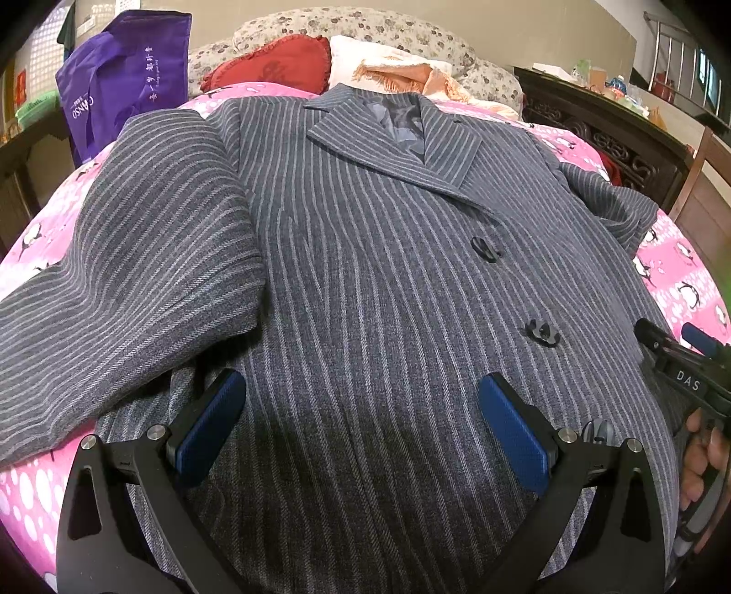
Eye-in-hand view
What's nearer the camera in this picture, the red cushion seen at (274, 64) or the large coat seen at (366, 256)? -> large coat
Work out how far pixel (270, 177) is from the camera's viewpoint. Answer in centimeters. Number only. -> 19.9
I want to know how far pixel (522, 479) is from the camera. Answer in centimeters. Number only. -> 6.3
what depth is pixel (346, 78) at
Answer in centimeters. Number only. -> 61.8
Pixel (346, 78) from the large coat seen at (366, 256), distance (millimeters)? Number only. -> 766
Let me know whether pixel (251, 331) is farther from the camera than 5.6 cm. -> Yes.
